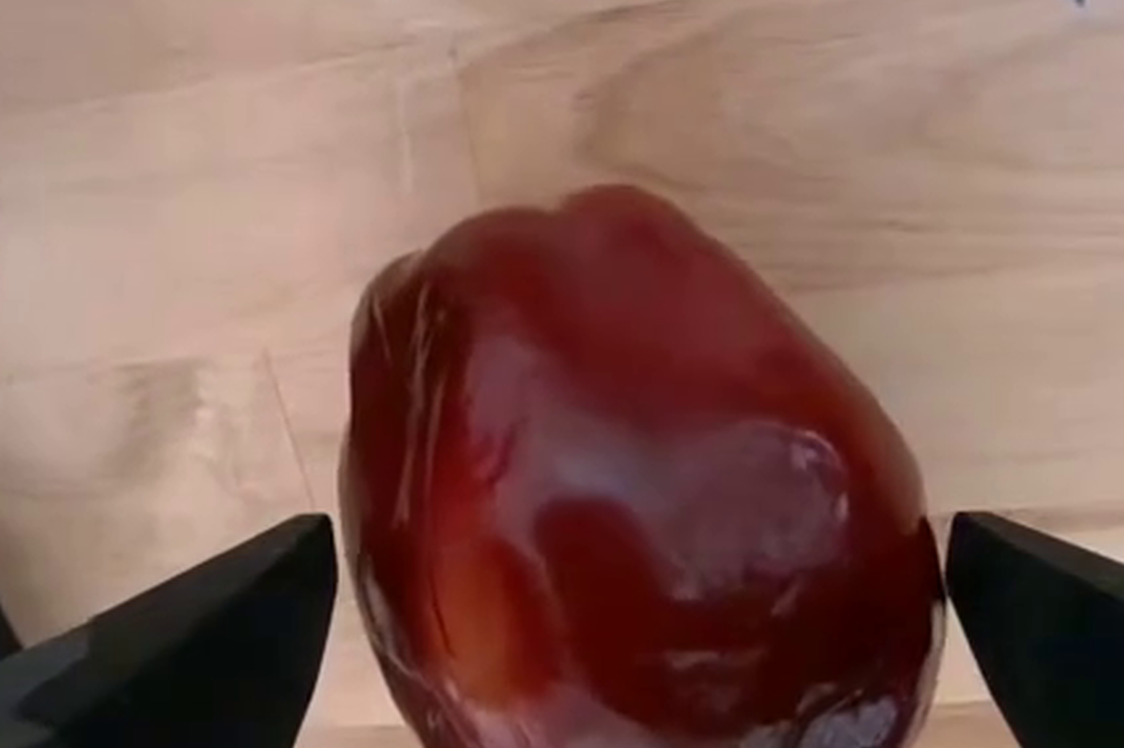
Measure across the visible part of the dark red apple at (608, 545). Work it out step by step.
Actual size ≈ 6.5 cm
Edge pixels: (361, 608), (914, 469)
Size in pixels = √((914 - 361)² + (608 - 469)²) = 570 px
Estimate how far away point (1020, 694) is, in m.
0.090
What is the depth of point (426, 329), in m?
0.091
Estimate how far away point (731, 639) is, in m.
0.085
